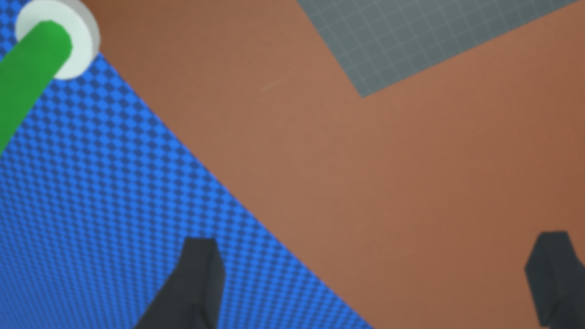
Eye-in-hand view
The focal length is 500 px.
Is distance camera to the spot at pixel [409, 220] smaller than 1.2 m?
Yes

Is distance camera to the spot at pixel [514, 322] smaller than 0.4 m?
No

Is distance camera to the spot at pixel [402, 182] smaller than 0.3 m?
No

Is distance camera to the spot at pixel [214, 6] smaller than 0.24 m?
No

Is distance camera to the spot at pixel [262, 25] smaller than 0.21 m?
No

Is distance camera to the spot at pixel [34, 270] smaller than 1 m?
No

